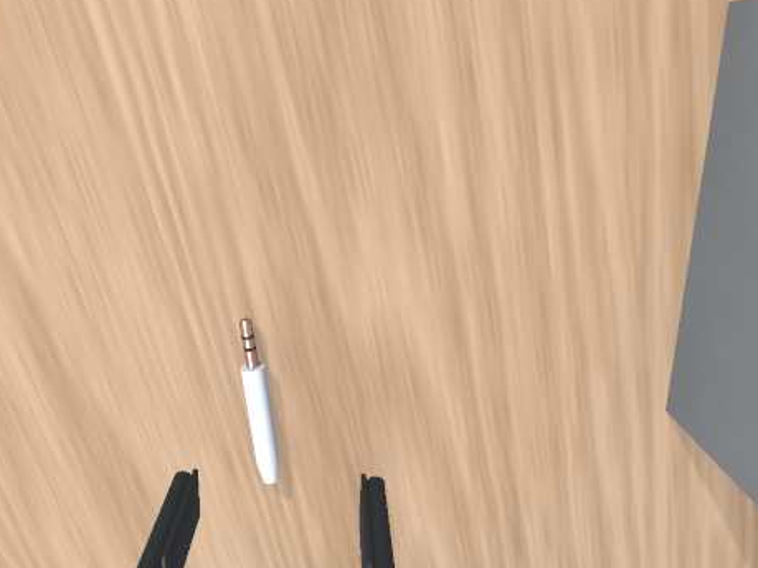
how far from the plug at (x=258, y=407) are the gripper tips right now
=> 3.4 cm.
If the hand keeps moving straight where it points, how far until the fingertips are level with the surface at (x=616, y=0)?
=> 3.8 cm.
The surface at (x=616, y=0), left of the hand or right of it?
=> Right.
